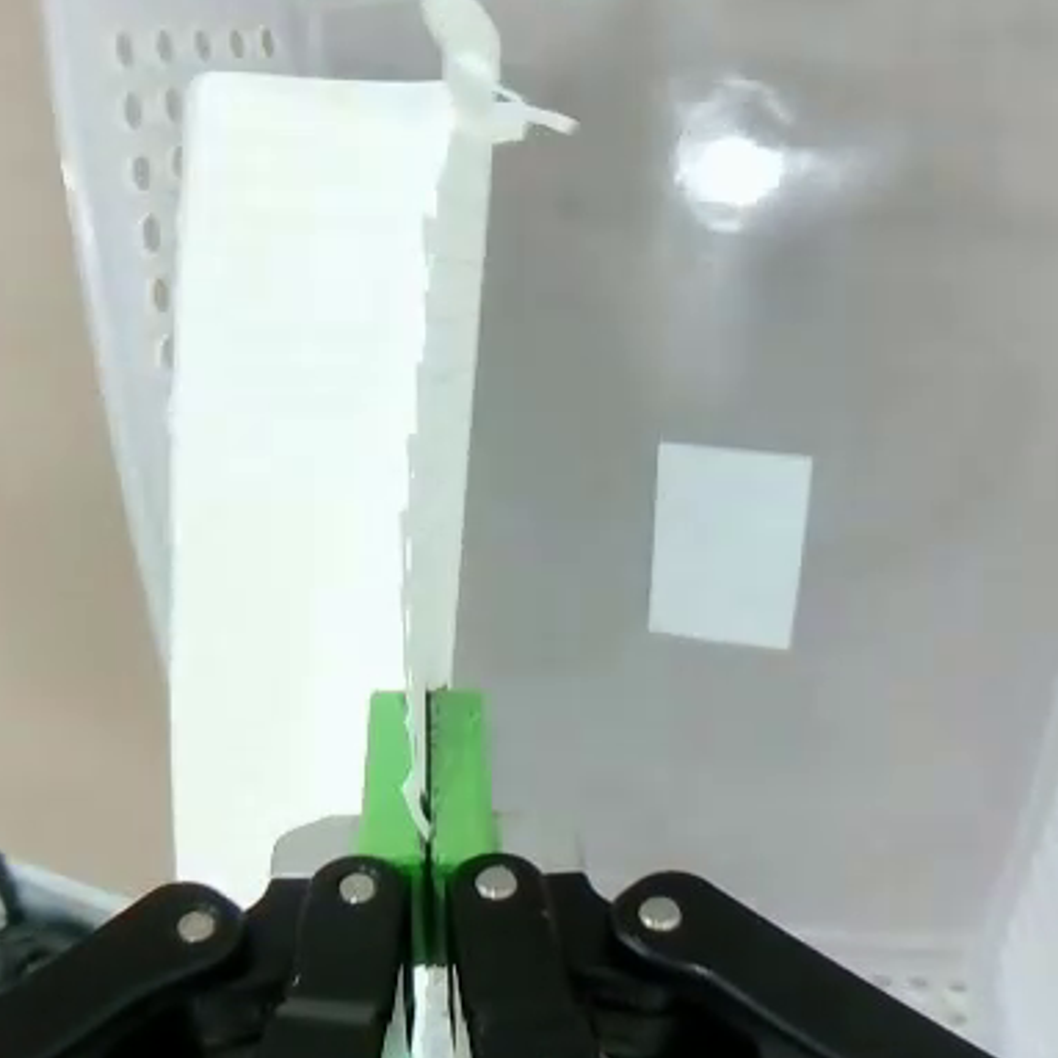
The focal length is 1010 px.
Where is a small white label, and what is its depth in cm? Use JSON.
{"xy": [730, 540], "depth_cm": 22.9}
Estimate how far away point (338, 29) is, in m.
0.213
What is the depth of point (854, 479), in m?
0.213
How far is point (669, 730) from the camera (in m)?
0.254
